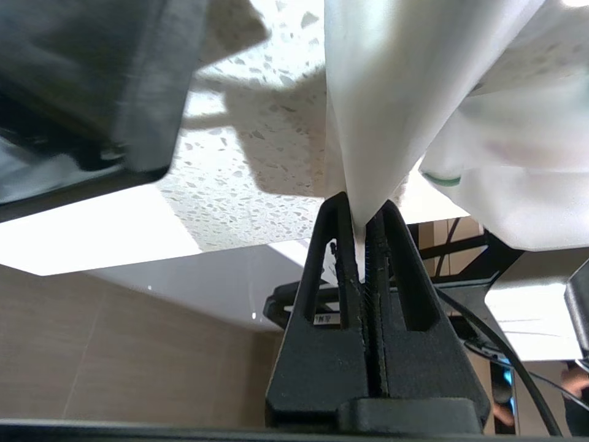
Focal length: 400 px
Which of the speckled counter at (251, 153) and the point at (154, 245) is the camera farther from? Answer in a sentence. Comparing how far the speckled counter at (251, 153) and the point at (154, 245) are from the camera, the farther is the point at (154, 245).
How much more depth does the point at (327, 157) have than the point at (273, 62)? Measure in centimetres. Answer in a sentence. Compared with the point at (273, 62), the point at (327, 157) is farther from the lens by 3.5 cm.
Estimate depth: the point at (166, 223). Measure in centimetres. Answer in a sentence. In this image, the depth of the point at (166, 223) is roughly 20.6 cm.
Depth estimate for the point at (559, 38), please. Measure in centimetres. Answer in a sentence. The point at (559, 38) lies at roughly 8.3 cm from the camera.
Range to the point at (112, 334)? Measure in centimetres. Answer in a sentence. The z-distance from the camera to the point at (112, 334) is 153.5 cm.
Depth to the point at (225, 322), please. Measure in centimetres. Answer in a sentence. Measured from the camera, the point at (225, 322) is 200.3 cm away.
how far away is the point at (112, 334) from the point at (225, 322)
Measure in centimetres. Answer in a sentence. The distance from the point at (225, 322) to the point at (112, 334) is 58.4 cm.
